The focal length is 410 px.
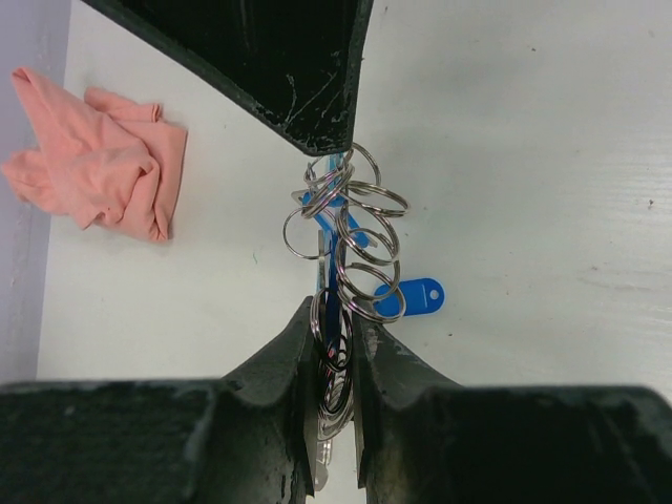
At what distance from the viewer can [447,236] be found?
0.251m

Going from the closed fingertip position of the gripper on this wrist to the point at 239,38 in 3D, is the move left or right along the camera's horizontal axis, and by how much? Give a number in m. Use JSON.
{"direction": "left", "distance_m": 0.017}

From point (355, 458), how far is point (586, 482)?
0.280m

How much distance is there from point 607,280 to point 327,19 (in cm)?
19.4

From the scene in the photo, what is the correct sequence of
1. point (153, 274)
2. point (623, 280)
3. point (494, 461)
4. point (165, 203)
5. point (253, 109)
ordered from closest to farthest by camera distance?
point (494, 461) → point (253, 109) → point (623, 280) → point (165, 203) → point (153, 274)

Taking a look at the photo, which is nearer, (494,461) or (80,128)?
(494,461)

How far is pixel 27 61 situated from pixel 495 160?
2.023ft

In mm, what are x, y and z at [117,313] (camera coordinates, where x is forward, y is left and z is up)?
(450, 249, -69)

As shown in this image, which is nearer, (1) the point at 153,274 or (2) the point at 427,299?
(2) the point at 427,299

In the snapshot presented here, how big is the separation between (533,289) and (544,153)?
0.244ft

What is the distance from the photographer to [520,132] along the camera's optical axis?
9.07 inches

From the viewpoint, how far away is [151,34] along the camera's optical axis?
71 millimetres

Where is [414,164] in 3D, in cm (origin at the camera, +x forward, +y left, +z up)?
(26.5, -4.6, 5.6)

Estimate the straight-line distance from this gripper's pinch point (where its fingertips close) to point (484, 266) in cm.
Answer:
12.3

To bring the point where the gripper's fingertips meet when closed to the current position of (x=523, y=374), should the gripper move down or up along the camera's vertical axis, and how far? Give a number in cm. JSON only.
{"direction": "down", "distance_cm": 4.8}

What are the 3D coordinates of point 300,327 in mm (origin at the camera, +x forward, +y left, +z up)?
(110, 11, -20)

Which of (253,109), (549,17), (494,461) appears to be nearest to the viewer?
(494,461)

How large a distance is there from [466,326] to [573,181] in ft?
0.324

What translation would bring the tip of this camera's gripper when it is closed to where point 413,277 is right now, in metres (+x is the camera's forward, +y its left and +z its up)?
(0.112, -0.047, 0.002)

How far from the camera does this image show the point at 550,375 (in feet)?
0.712

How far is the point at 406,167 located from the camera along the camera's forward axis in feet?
0.877

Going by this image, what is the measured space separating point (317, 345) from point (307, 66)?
6.8 cm

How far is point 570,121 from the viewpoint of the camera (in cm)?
21.7

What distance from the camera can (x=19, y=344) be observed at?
1.812ft

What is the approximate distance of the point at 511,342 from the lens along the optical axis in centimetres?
22.8

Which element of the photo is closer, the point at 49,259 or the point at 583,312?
the point at 583,312

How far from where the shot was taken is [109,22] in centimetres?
48.6
